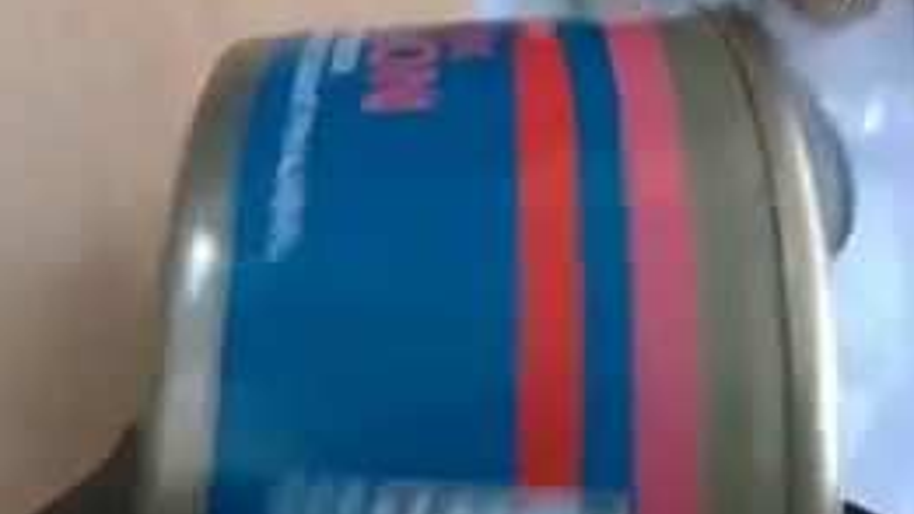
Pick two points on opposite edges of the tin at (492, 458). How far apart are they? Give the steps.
True size ~ 4.4 cm
Edge pixels: (145, 458), (831, 458)
Size in pixels = 831 - 145 = 686 px
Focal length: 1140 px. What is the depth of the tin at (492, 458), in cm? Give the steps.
Distance from the camera = focal length * true size / size in pixels = 1140 * 4.4 / 686 = 7.3 cm
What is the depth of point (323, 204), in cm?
8.1
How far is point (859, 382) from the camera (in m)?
0.488
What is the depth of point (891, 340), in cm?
50.8
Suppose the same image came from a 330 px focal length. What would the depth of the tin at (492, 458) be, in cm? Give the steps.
Distance from the camera = focal length * true size / size in pixels = 330 * 4.4 / 686 = 2.1 cm
